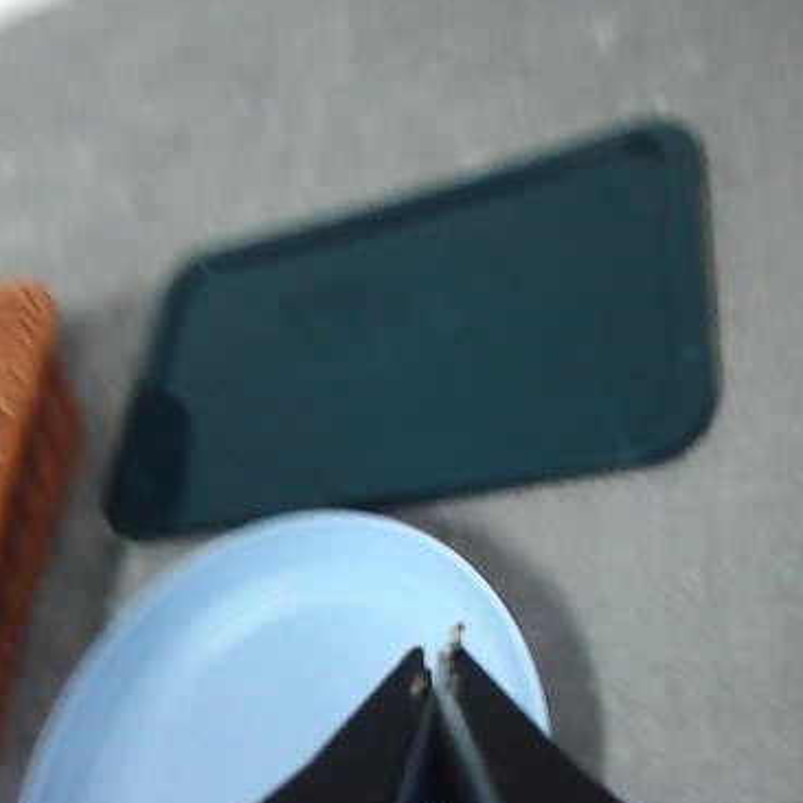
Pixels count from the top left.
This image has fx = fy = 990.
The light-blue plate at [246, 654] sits 10.4 in from the gripper's fingertips.
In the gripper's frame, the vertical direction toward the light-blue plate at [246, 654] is down.
